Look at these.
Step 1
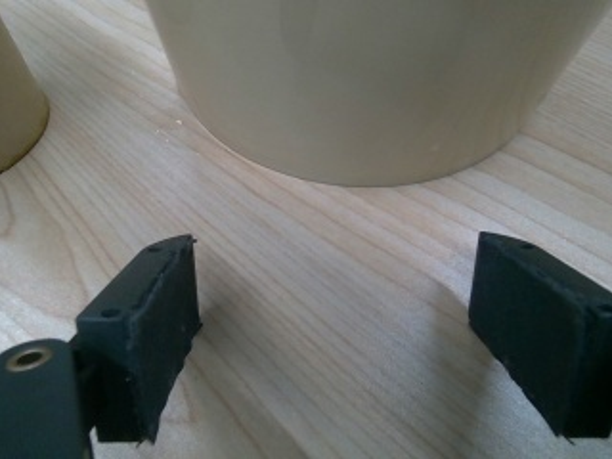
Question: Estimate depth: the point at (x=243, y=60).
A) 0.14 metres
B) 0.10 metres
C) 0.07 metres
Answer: B

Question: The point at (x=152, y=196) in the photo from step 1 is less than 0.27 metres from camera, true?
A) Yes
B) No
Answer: A

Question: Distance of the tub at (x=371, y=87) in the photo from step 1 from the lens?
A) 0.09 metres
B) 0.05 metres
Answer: A

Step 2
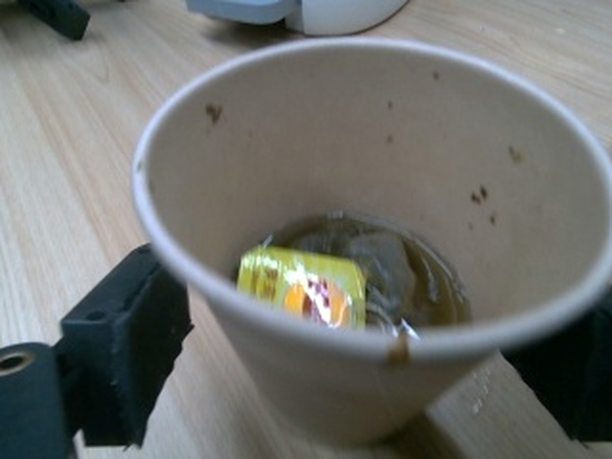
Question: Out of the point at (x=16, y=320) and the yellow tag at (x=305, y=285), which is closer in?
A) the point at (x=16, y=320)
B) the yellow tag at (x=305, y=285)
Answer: B

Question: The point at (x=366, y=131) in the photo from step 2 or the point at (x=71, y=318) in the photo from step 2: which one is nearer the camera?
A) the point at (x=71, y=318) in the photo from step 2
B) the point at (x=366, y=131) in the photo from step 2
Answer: A

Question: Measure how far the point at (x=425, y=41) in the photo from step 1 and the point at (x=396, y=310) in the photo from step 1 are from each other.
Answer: 0.06 metres

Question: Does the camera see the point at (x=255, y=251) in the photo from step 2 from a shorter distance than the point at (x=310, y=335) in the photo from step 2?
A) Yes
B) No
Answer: B

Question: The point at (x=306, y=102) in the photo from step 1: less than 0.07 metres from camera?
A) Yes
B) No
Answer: B

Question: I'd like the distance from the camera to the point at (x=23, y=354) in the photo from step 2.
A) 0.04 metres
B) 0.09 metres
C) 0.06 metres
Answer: C

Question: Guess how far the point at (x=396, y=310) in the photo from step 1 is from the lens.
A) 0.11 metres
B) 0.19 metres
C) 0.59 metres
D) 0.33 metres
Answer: A

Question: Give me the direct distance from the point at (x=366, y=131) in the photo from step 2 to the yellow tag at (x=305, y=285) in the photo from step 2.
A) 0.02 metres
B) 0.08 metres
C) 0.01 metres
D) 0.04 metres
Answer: D

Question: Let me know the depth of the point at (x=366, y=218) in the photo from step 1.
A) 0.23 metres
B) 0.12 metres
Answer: B

